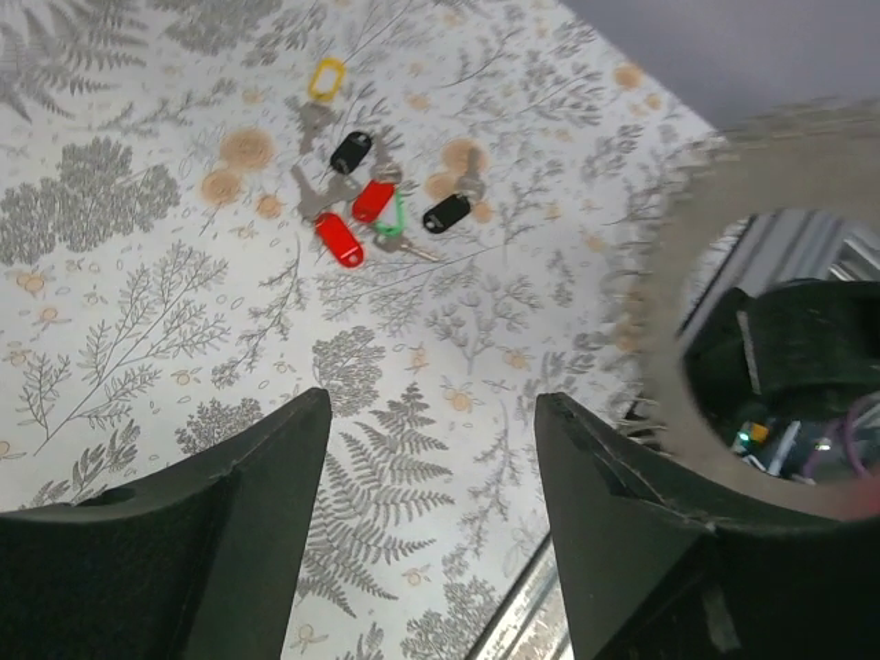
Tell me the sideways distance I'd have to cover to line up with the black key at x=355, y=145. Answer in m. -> Left 0.069m
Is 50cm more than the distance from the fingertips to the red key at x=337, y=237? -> Yes
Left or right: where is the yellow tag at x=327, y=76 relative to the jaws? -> Left
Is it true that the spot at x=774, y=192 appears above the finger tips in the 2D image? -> Yes
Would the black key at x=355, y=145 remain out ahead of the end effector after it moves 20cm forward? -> Yes
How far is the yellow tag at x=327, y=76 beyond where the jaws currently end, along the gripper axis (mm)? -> 393mm
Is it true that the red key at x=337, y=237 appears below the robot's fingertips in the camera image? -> No
